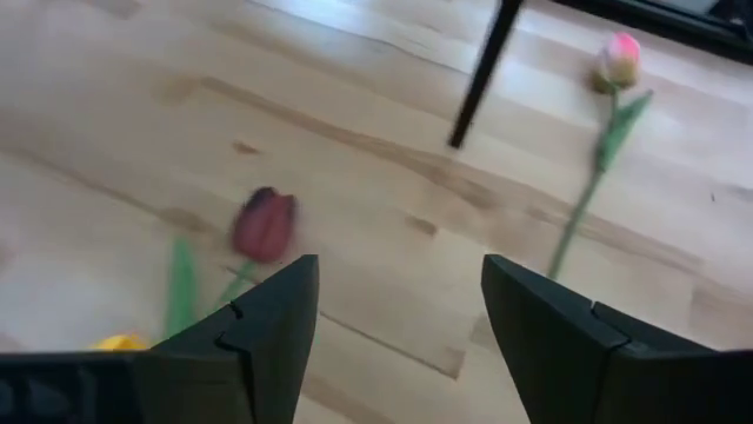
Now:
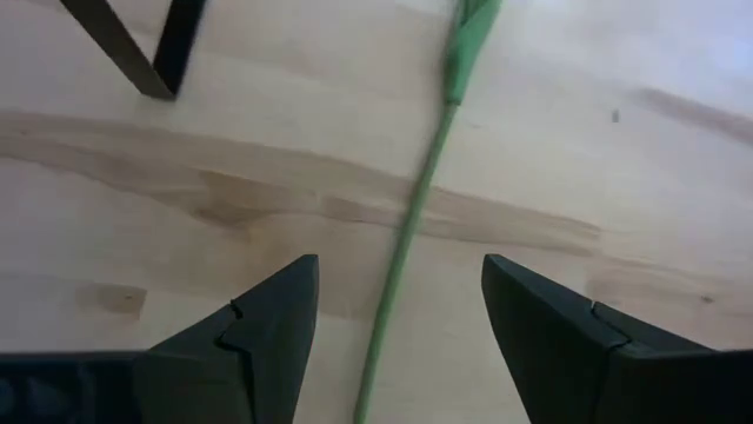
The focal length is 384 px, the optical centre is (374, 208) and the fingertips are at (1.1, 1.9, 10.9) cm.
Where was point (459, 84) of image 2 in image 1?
[606, 161]
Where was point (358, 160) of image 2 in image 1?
[545, 190]
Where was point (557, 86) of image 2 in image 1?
[667, 173]
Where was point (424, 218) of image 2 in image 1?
[582, 227]
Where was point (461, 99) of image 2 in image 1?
[607, 170]
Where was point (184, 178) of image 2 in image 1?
[460, 182]
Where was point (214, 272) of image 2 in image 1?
[469, 228]
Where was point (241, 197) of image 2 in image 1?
[485, 196]
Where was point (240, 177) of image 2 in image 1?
[486, 186]
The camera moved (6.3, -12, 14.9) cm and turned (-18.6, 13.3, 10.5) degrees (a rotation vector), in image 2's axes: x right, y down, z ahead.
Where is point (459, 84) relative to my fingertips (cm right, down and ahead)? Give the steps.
Same point in image 1: (606, 161)
Lens distortion: small
Corrected for the turn = (606, 161) rotated by (18.6, -13.3, -10.5) degrees = (492, 2)
Disparity in y = 2 − 84 = -82 px
Pixels from centre = 2 − 208 = -206 px
Depth = (focal length × move down − pixels from centre × move ahead) ÷ disparity = (384 × (-12) − (-206) × 14.9) ÷ (-82) = (-4608 − (-3069.4)) ÷ (-82) = -1538.6 ÷ (-82) = 18.8 cm
Right of the camera = (x − centre x) × depth ÷ focal length = (459 − 374) × 18.8 ÷ 384 = 4.2 cm
Down from the camera = (y − centre y) × depth ÷ focal length = (84 − 208) × 18.8 ÷ 384 = -6.1 cm
From the fingertips = (right, down, depth) − fingertips = (4.2, -6.1, 18.8) − (1.1, 1.9, 10.9) = (3.1, -8.0, 7.9) cm
Between the fingers? no
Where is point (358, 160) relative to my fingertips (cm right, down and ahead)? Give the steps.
Same point in image 1: (545, 190)
Lens distortion: small
Corrected for the turn = (545, 190) rotated by (18.6, -13.3, -10.5) degrees = (438, 41)
Disparity in y = 41 − 160 = -119 px
Pixels from centre = 41 − 208 = -167 px
Depth = (focal length × move down − pixels from centre × move ahead) ÷ disparity = (384 × (-12) − (-167) × 14.9) ÷ (-119) = (-4608 − (-2488.3)) ÷ (-119) = -2119.7 ÷ (-119) = 17.8 cm
Right of the camera = (x − centre x) × depth ÷ focal length = (358 − 374) × 17.8 ÷ 384 = -0.7 cm
Down from the camera = (y − centre y) × depth ÷ focal length = (160 − 208) × 17.8 ÷ 384 = -2.2 cm
From the fingertips = (right, down, depth) − fingertips = (-0.7, -2.2, 17.8) − (1.1, 1.9, 10.9) = (-1.8, -4.1, 6.9) cm
Between the fingers? no
